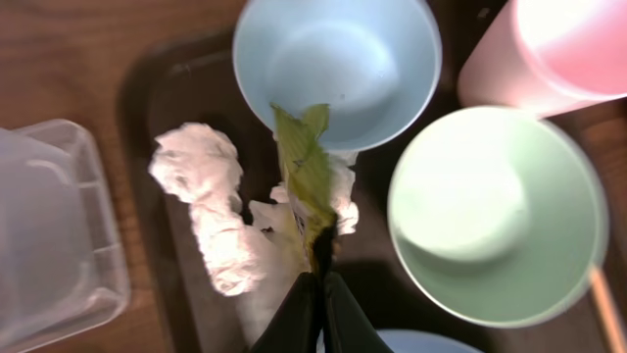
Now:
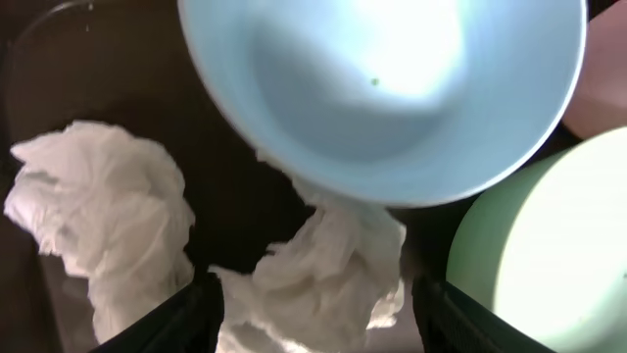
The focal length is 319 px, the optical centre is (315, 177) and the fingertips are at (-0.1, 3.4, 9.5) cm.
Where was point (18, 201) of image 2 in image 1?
[156, 167]
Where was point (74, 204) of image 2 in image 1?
[186, 164]
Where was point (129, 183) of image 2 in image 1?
[211, 152]
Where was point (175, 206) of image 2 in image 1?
[232, 163]
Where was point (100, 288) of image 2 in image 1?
[197, 205]
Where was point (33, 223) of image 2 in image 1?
[163, 177]
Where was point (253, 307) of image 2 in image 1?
[274, 217]
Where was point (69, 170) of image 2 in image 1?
[182, 148]
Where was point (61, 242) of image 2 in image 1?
[178, 184]
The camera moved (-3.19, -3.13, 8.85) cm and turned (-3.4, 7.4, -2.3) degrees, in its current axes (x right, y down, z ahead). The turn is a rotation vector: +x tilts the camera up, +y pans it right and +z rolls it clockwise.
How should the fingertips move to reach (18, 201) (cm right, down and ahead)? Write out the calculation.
Same point in image 1: (156, 167)
Lens distortion: small
With the camera's turn undone = (156, 167) rotated by (3.4, -7.4, 2.3) degrees = (101, 139)
Disparity in x = 101 - 18 = 83 px
Pixels from centre = 101 - 315 = -214 px
Depth = (focal length * move right - pixels from centre * move ahead) / disparity = (319 * (-3.19) - (-214) * 8.85) / 83 = (-1017.61 - (-1893.9)) / 83 = 876.29 / 83 = 10.6 cm
Right of the camera = (x - centre x) * depth / focal length = (18 - 315) * 10.6 / 319 = -9.9 cm
Down from the camera = (y - centre y) * depth / focal length = (201 - 177) * 10.6 / 319 = 0.8 cm
From the fingertips = (right, down, depth) - fingertips = (-9.9, 0.8, 10.6) - (-0.1, 3.4, 9.5) = (-9.8, -2.6, 1.1) cm
Would the fingertips close on that exact spot? no
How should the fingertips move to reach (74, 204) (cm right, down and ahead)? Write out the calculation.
Same point in image 1: (186, 164)
Lens distortion: small
With the camera's turn undone = (186, 164) rotated by (3.4, -7.4, 2.3) degrees = (135, 137)
Disparity in y = 137 - 204 = -67 px
Pixels from centre = 137 - 177 = -40 px
Depth = (focal length * move down - pixels from centre * move ahead) / disparity = (319 * (-3.13) - (-40) * 8.85) / (-67) = (-998.47 - (-354)) / (-67) = -644.47 / (-67) = 9.6 cm
Right of the camera = (x - centre x) * depth / focal length = (74 - 315) * 9.6 / 319 = -7.3 cm
Down from the camera = (y - centre y) * depth / focal length = (204 - 177) * 9.6 / 319 = 0.8 cm
From the fingertips = (right, down, depth) - fingertips = (-7.3, 0.8, 9.6) - (-0.1, 3.4, 9.5) = (-7.2, -2.6, 0.1) cm
Would the fingertips close on that exact spot? no
